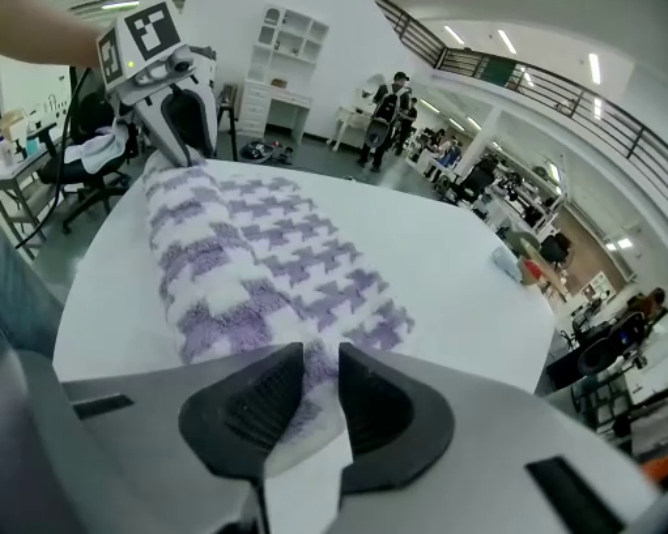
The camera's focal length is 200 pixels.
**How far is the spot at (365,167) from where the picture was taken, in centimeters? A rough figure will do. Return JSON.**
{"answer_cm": 338}

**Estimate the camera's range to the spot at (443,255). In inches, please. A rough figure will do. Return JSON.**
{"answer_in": 16}

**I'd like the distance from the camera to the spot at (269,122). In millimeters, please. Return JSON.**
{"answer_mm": 3031}

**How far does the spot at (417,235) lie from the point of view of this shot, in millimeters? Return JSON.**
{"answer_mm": 420}

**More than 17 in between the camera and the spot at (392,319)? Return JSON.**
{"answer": false}

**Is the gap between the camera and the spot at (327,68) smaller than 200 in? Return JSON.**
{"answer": true}

